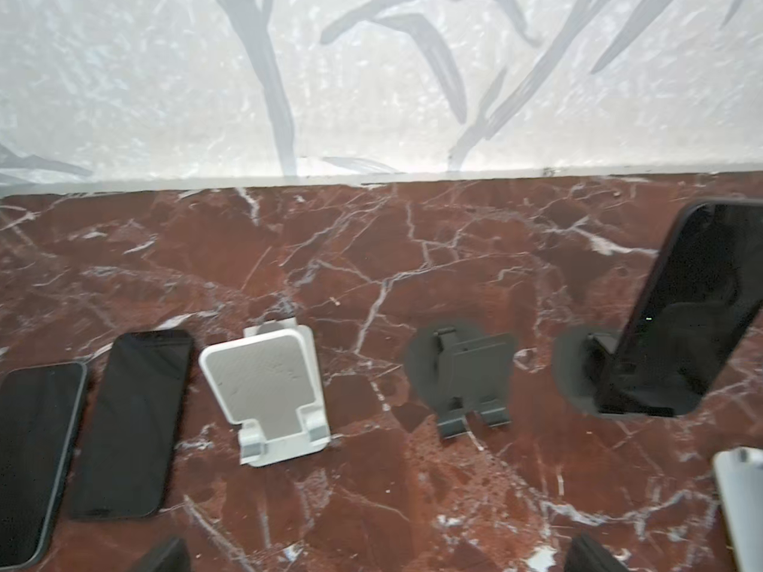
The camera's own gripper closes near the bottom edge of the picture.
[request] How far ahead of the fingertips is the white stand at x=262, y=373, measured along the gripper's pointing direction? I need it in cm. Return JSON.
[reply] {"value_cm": 16.7}
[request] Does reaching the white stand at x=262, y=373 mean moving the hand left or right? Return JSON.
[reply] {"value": "left"}
